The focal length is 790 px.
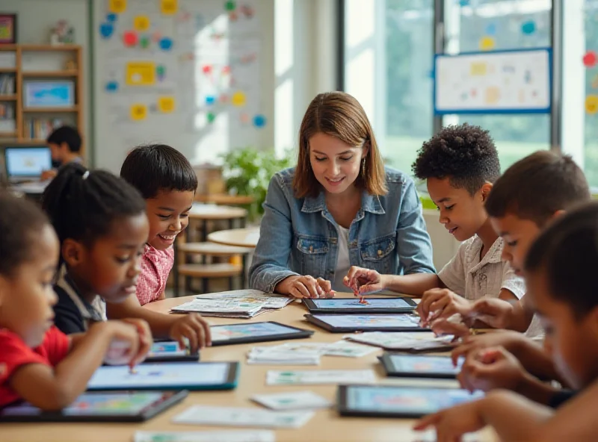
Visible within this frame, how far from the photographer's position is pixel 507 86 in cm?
576

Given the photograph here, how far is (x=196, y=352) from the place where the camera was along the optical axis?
1602 millimetres

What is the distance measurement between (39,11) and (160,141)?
177 centimetres

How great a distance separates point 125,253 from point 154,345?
28 centimetres

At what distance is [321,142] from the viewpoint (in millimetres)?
2498

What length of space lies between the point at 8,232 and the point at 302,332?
0.78m

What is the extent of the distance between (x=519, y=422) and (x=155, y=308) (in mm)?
1319

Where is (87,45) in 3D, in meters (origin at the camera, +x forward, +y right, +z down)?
(7.71, -2.07, -1.71)

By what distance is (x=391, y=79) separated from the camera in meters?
7.10

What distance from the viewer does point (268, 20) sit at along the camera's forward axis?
7648 mm

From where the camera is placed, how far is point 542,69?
5.51 m

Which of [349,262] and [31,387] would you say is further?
[349,262]

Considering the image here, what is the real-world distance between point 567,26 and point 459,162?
3.71 metres

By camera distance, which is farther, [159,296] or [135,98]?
[135,98]

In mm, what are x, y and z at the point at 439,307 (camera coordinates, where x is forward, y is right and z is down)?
(1717, 306, 189)

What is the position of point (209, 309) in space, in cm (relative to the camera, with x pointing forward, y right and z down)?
(210, -24, 24)

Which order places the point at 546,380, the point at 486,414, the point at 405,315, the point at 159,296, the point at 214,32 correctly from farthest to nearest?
the point at 214,32 → the point at 159,296 → the point at 405,315 → the point at 546,380 → the point at 486,414

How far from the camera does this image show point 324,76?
7.57 metres

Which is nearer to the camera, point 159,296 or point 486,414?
point 486,414

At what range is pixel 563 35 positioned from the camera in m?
5.46

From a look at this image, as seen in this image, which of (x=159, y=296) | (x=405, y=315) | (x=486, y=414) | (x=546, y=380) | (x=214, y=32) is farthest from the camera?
(x=214, y=32)

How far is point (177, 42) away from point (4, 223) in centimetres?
671

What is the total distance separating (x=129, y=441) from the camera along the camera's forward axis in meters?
1.12
